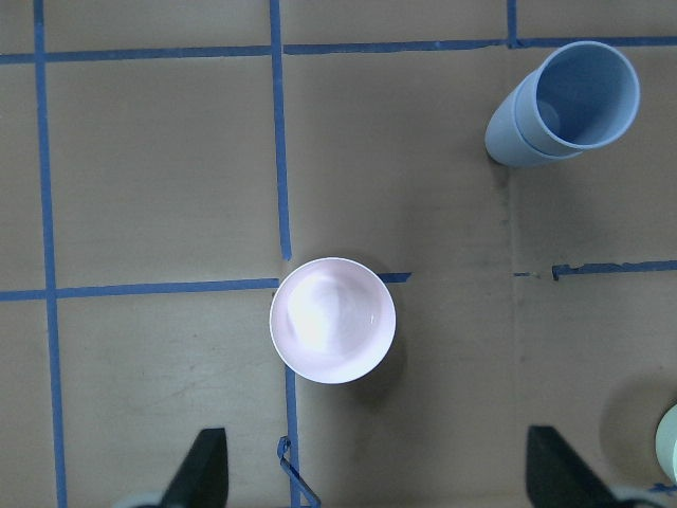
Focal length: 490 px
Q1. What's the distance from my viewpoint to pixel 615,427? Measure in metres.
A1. 0.519 metres.

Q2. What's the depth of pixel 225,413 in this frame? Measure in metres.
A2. 0.505 metres.

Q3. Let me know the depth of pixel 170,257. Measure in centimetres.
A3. 50.0 centimetres.

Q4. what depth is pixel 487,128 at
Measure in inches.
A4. 19.5 inches.

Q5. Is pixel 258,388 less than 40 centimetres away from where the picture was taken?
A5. No.

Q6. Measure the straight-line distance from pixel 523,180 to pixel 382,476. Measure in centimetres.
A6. 34.3 centimetres.

